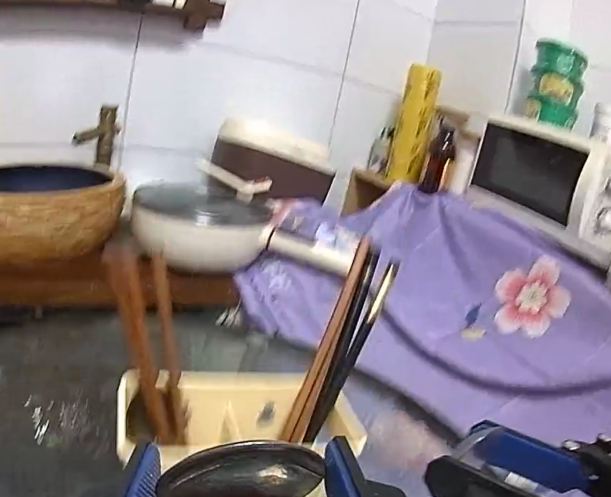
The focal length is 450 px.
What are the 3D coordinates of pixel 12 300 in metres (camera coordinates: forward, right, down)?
(0.633, -0.486, 0.070)

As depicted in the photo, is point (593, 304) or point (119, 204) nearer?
point (593, 304)

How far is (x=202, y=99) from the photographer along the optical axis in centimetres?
114.0

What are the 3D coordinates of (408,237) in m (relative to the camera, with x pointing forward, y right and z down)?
(1.093, 0.255, -0.032)

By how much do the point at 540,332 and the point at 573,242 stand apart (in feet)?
0.759

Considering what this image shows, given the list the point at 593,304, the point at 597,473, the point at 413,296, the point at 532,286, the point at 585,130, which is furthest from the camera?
the point at 585,130

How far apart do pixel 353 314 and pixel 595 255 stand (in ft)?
2.447

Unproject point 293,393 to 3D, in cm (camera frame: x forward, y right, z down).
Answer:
(30.1, -0.8, 10.0)

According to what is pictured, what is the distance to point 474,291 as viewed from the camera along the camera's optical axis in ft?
2.978

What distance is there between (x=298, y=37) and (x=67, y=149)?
0.696 m

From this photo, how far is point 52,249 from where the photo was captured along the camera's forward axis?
2.292 ft

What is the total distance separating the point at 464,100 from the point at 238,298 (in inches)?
36.27

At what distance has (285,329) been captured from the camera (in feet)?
2.744

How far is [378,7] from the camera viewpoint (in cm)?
126.2

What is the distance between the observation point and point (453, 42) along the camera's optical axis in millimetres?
1290

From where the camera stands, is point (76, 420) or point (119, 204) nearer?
point (76, 420)

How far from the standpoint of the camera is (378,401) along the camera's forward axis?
0.574m

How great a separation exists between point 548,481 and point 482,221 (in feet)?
2.965

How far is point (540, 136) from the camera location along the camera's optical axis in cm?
93.2

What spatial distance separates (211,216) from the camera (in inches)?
31.46

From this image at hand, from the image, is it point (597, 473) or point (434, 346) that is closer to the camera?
point (597, 473)

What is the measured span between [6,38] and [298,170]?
2.638ft

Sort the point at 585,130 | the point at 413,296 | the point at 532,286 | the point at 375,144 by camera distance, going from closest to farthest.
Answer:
the point at 532,286 < the point at 413,296 < the point at 585,130 < the point at 375,144
